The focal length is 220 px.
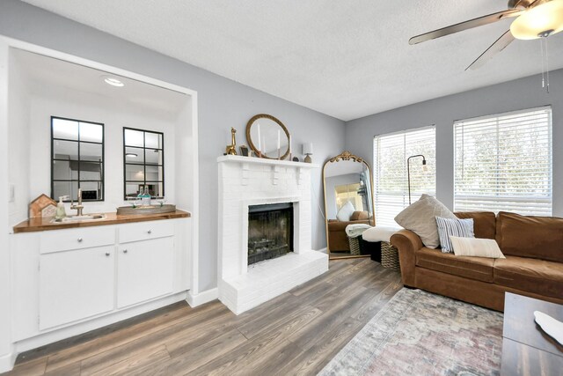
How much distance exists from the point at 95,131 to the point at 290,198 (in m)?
2.46

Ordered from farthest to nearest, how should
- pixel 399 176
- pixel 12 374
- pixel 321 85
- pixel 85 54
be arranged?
pixel 399 176, pixel 321 85, pixel 85 54, pixel 12 374

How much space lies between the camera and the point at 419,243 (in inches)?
107

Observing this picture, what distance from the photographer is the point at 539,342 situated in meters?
1.17

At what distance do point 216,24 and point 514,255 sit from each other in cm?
393

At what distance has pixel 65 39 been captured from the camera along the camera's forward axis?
172 cm

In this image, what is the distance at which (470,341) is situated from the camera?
5.68 feet

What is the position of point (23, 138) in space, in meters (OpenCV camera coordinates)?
(-2.20, -0.42, 1.83)

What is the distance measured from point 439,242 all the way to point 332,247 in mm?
1674

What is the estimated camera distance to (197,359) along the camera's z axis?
1.60m

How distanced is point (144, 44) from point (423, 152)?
4.01 metres

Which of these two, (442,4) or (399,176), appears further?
(399,176)

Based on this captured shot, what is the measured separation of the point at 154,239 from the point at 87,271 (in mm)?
546

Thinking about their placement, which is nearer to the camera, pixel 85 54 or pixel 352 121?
pixel 85 54

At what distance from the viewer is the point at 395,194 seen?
3.88 m

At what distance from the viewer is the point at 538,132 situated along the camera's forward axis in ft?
8.76

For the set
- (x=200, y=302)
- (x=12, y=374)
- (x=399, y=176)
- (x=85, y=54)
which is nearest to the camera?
(x=12, y=374)

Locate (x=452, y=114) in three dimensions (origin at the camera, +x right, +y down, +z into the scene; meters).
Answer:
(2.57, -1.10, 3.23)

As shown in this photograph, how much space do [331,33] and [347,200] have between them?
2.74 metres

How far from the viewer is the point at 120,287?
200 cm

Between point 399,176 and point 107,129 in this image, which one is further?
point 399,176

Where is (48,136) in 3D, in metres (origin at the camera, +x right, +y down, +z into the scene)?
(-2.30, -0.51, 2.12)

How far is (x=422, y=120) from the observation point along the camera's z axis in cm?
352
